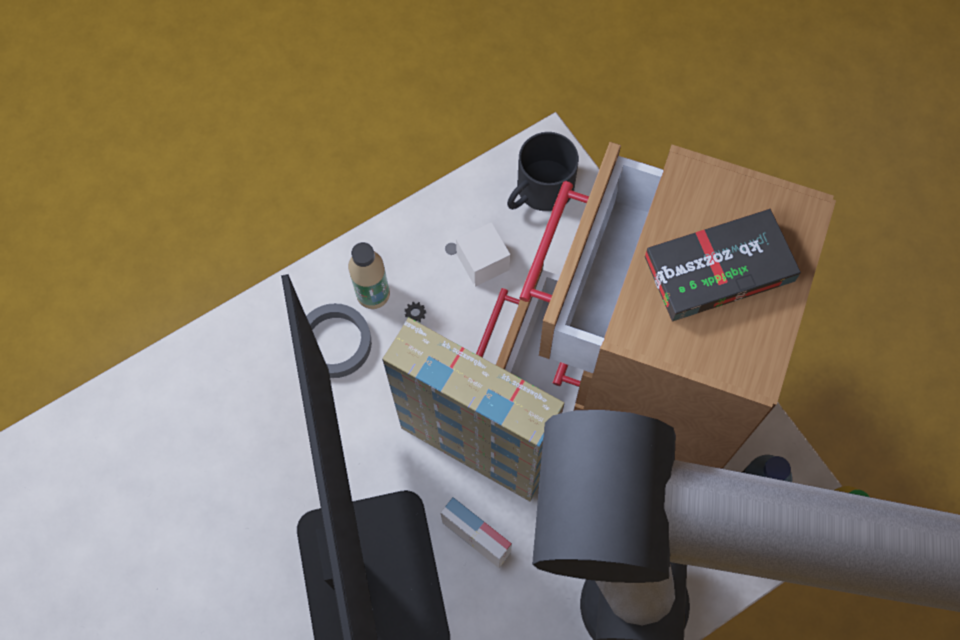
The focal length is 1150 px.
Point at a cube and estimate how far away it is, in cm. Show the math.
Pixel: (483, 254)
Edge pixels: (472, 232), (494, 276)
Apparent size = √((494 − 472)² + (276 − 232)²) = 49 px
Real size ≈ 6.8 cm
Distance from the camera = focal length × real size / apparent size = 1150 × 6.8 / 49 = 159.6 cm
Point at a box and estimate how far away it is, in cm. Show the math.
Pixel: (476, 532)
Edge pixels: (444, 507), (506, 556)
Apparent size = √((506 − 444)² + (556 − 507)²) = 79 px
Real size ≈ 9.8 cm
Distance from the camera = focal length × real size / apparent size = 1150 × 9.8 / 79 = 142.7 cm
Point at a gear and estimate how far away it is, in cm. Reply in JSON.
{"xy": [419, 308], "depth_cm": 161.6}
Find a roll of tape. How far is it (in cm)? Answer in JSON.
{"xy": [358, 322], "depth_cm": 159.2}
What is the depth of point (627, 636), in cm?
132.7
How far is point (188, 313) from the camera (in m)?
2.633
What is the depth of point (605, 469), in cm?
85.2
